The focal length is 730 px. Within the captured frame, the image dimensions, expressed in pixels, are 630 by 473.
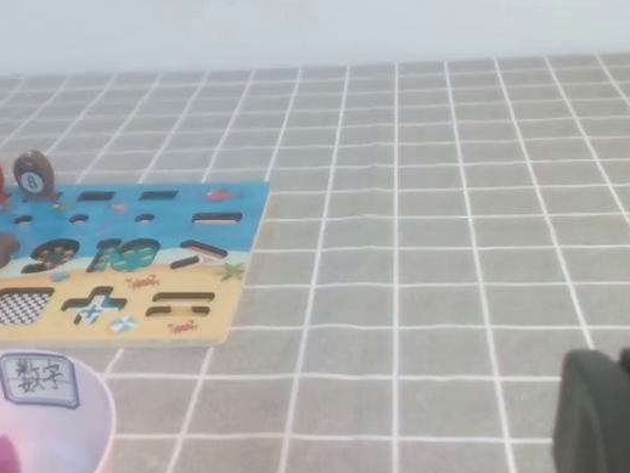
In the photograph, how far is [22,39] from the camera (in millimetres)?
777

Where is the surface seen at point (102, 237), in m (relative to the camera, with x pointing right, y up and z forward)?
(-0.137, -0.001, 0.478)

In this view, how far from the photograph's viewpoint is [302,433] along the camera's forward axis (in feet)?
1.06

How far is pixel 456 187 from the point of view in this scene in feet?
1.66

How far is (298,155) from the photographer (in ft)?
1.87

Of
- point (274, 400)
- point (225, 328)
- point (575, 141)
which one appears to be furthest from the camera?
point (575, 141)

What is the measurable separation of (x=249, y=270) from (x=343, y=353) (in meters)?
0.10

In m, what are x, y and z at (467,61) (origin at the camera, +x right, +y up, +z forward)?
(0.149, 0.171, 0.723)

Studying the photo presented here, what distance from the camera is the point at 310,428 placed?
32.6 centimetres

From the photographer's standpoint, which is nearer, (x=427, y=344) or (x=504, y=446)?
(x=504, y=446)

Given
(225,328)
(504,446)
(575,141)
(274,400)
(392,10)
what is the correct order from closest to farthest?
(504,446), (274,400), (225,328), (575,141), (392,10)

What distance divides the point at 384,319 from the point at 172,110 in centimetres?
36.7

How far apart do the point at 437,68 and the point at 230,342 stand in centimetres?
42.8

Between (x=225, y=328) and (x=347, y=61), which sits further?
(x=347, y=61)

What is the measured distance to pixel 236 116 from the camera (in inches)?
25.46

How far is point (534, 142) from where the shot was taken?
557mm

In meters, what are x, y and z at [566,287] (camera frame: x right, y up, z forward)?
(0.137, -0.028, 0.400)

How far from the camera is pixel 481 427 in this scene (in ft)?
1.04

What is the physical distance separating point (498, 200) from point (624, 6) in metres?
0.33

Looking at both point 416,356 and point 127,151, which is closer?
point 416,356

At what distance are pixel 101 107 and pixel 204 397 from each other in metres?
0.42

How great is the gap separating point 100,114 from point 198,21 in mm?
146

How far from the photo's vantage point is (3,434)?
1.064ft
